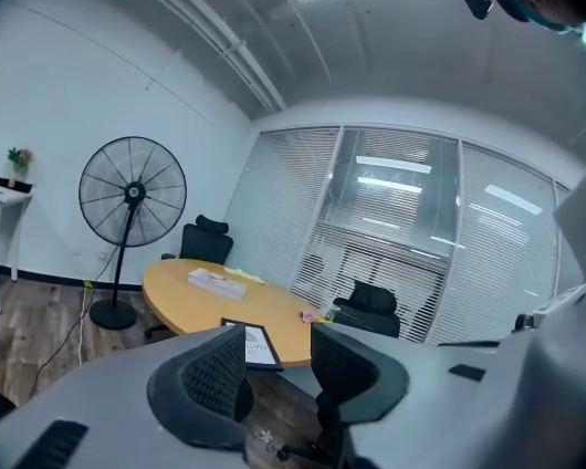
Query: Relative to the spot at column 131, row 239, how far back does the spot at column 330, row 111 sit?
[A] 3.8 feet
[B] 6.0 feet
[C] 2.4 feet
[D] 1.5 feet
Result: C
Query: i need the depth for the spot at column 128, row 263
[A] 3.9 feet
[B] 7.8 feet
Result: A
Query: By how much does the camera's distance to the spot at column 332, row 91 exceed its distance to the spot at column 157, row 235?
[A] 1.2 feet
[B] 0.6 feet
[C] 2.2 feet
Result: C
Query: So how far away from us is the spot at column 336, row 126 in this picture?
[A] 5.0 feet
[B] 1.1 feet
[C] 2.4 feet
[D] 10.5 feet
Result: A
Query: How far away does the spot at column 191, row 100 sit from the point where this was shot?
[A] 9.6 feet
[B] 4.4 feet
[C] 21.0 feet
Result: B
